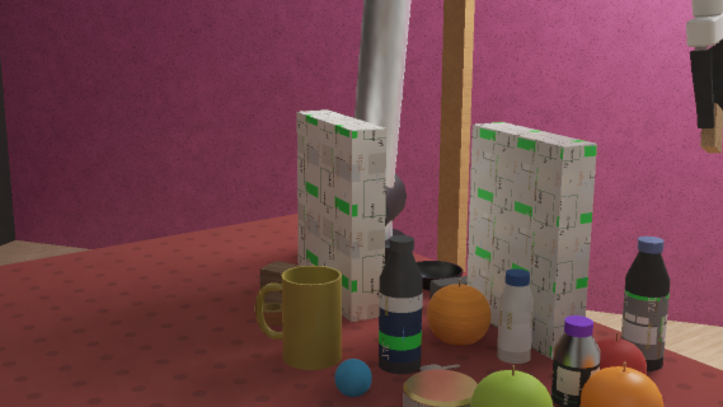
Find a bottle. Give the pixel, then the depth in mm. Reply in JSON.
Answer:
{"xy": [647, 302], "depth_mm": 1023}

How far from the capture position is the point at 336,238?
120.5cm

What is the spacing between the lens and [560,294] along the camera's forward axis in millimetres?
1057

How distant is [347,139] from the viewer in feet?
3.725

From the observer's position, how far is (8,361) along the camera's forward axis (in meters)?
1.052

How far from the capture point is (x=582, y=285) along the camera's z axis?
42.15 inches

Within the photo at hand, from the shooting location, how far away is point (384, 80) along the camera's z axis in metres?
1.374

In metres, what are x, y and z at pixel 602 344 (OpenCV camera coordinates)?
(0.276, 0.160, 0.971)

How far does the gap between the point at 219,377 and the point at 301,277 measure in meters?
0.161

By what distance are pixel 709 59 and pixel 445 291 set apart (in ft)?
1.637

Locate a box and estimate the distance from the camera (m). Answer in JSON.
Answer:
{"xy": [531, 221], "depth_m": 1.078}

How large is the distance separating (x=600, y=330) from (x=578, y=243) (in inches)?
7.11

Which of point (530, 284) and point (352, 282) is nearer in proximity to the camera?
point (530, 284)

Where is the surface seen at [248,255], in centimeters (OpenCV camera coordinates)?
(-20.0, 9.1, 148.4)

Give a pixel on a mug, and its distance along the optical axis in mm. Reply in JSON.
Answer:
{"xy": [308, 317], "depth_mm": 1022}

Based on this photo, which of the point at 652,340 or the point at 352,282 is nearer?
the point at 652,340

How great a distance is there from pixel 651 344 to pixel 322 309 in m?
0.403

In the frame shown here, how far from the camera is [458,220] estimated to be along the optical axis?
2.809 metres

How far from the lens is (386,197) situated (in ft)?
4.600
